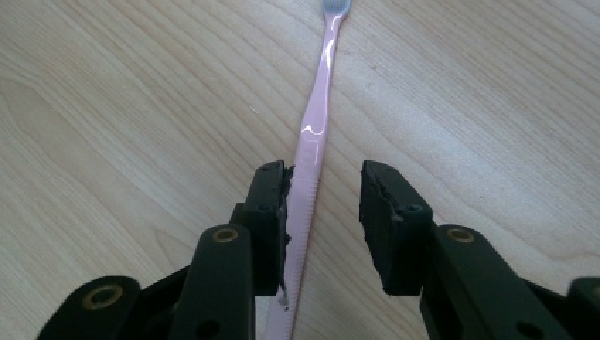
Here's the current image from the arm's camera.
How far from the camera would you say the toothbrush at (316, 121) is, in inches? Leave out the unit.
5.6

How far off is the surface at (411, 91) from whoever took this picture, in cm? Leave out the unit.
13.7

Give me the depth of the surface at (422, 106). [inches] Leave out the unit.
5.4

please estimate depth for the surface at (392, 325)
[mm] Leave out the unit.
139

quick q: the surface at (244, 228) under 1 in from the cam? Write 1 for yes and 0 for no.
0

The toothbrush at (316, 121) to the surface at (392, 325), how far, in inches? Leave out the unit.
3.9

